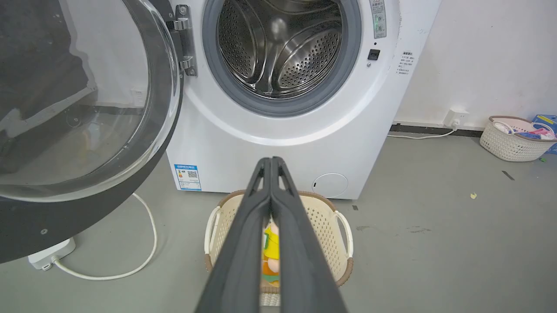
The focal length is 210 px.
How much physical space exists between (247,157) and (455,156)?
3.455 feet

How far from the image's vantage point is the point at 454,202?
2.539 feet

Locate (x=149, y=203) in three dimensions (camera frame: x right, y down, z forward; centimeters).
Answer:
(-41.0, 17.0, 68.5)

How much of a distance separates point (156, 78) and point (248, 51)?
0.54 m

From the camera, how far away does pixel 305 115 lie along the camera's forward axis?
0.55 meters

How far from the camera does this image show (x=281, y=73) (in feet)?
2.80

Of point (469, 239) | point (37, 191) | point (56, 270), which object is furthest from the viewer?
point (469, 239)

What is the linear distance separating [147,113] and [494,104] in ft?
5.17

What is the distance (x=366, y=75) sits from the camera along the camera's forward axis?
1.609 feet

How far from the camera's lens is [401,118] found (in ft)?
3.72

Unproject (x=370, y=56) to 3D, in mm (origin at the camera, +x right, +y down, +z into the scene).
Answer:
(208, -211, 465)

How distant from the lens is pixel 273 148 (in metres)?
0.59

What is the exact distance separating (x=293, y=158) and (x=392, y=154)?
2.086ft

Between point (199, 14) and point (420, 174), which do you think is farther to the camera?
point (420, 174)

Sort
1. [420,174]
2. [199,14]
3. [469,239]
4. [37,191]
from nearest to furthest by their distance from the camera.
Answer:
[37,191], [199,14], [469,239], [420,174]

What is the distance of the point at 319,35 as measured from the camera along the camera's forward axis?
76.9 cm

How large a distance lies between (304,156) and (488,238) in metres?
0.67

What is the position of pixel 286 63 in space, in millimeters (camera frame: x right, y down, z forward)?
(40, -344, 827)

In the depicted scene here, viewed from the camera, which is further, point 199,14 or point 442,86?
point 442,86

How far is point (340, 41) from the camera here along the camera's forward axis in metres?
0.46

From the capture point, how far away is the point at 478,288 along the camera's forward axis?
0.53 metres

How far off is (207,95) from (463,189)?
1.02 m

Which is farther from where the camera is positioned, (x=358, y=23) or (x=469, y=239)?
(x=469, y=239)
